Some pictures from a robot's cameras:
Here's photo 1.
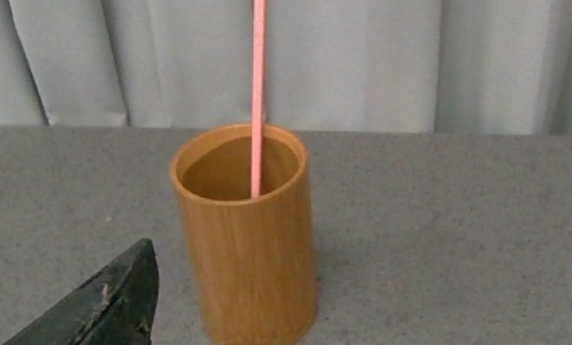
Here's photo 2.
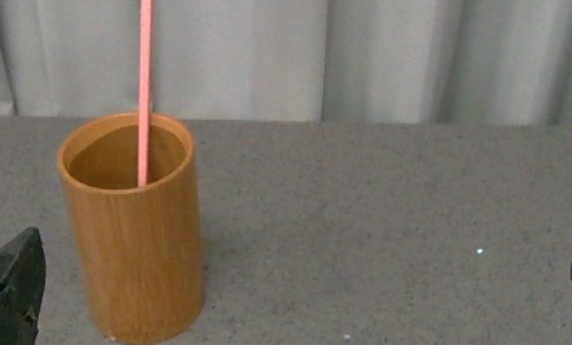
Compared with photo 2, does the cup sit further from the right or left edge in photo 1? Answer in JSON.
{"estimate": "left"}
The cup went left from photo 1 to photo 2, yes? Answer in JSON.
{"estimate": "yes"}
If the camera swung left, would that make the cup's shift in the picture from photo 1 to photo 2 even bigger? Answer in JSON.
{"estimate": "no"}
